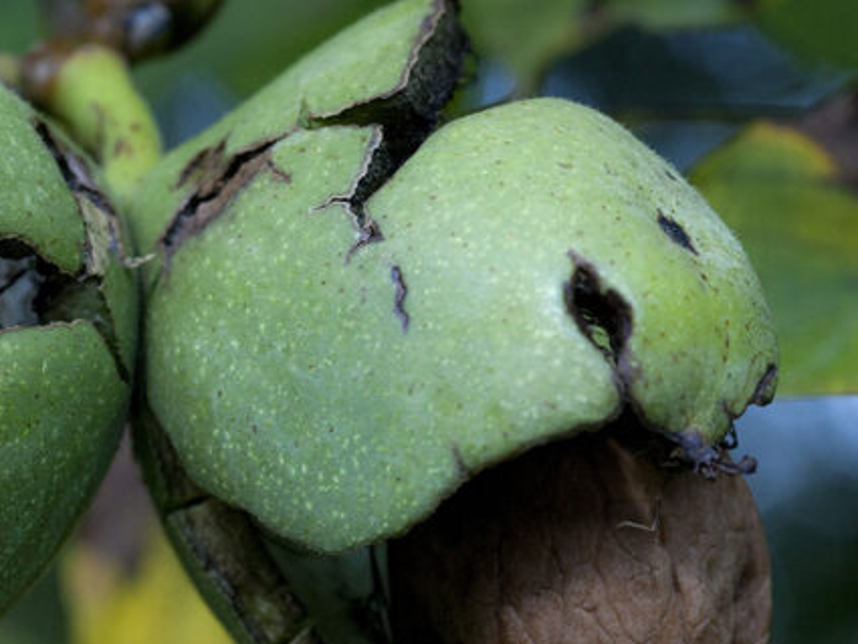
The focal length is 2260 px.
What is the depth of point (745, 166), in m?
0.19
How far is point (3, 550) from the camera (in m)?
0.15
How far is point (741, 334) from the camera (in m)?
0.14
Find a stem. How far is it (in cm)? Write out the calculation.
Location: (103, 114)
Edge pixels: (67, 51), (140, 180)
Size in pixels = √((140 − 67)² + (180 − 51)²) = 148 px
True size ≈ 1.1 cm
Depth = focal length × true size ÷ size in pixels = 2260 × 1.1 ÷ 148 = 16.8 cm
